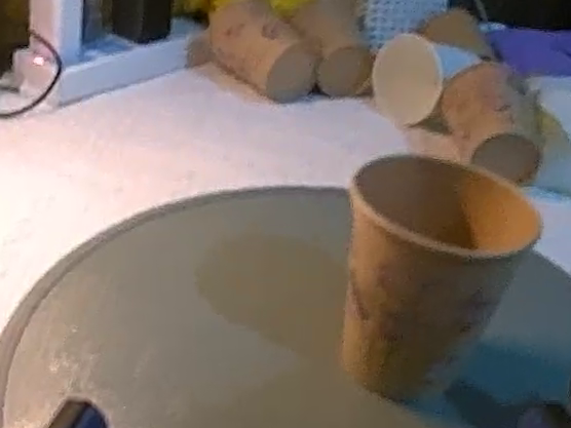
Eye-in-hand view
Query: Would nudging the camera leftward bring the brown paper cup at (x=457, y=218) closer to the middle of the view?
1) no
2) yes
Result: 1) no
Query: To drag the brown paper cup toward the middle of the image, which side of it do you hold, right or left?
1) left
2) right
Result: 1) left
